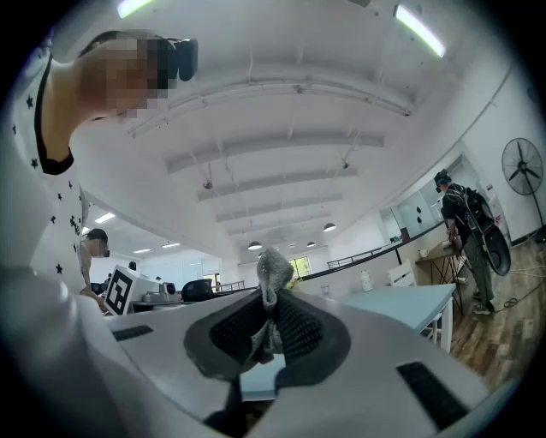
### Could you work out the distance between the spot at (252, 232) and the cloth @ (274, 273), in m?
approx. 5.91 metres

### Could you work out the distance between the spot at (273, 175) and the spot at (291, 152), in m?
approx. 0.88 metres

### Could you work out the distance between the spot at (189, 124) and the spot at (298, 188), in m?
approx. 3.47 metres

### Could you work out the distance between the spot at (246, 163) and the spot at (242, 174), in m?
approx. 0.40 metres

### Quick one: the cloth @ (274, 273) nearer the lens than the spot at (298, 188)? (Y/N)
Y

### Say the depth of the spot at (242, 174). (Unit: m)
approx. 3.27 metres

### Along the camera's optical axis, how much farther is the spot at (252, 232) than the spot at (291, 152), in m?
approx. 3.02 metres

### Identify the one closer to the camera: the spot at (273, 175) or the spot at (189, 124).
the spot at (189, 124)

